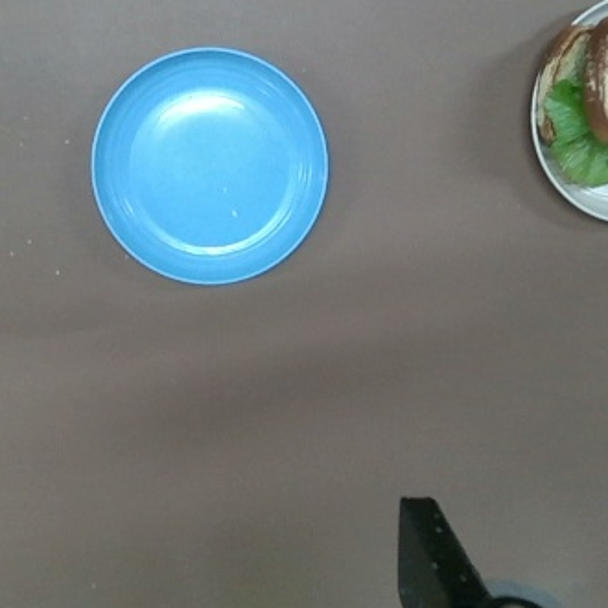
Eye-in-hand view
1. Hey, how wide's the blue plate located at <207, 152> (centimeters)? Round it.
20 cm
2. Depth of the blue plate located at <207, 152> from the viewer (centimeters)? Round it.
62 cm
